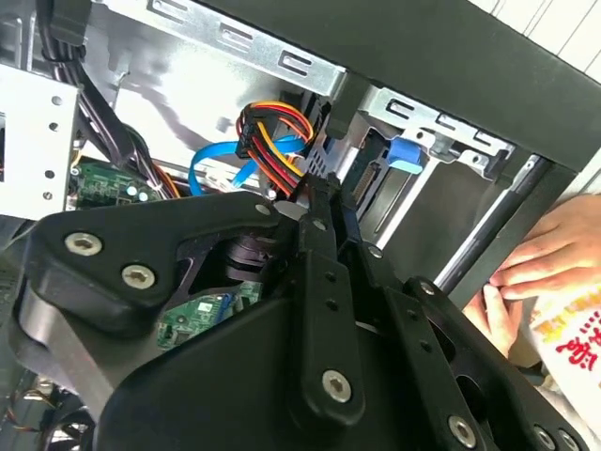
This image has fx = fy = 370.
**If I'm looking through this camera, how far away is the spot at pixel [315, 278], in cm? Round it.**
9cm.

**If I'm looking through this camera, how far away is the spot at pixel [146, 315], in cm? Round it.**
7cm.

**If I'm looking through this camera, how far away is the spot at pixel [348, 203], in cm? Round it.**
15cm.

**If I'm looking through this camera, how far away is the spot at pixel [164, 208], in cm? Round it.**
9cm.

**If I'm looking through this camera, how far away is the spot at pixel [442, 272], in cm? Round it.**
21cm.

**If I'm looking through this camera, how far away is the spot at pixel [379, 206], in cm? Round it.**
19cm.

